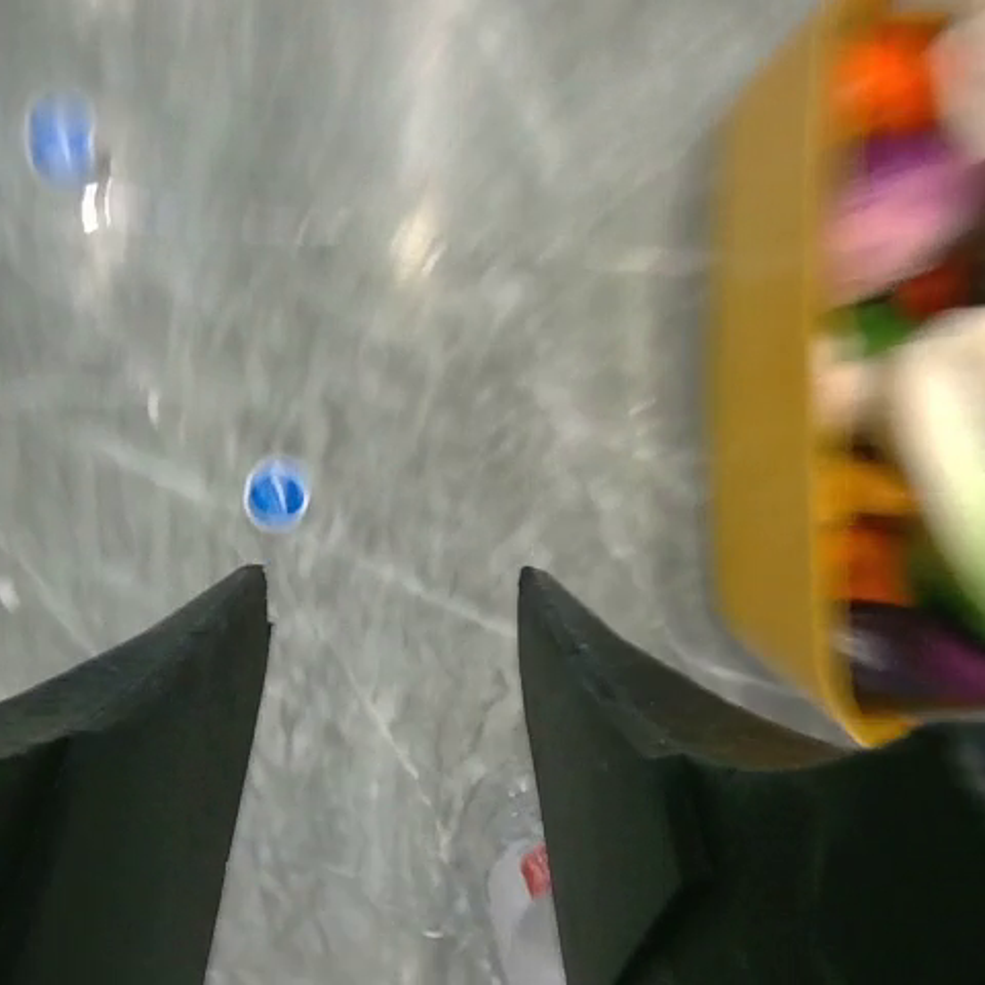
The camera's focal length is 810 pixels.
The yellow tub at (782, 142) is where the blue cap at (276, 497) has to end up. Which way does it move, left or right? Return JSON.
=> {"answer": "right"}
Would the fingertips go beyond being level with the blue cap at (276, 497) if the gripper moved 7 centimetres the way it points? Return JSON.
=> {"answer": false}
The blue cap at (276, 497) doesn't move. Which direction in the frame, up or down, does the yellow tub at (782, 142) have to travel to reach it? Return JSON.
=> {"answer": "down"}
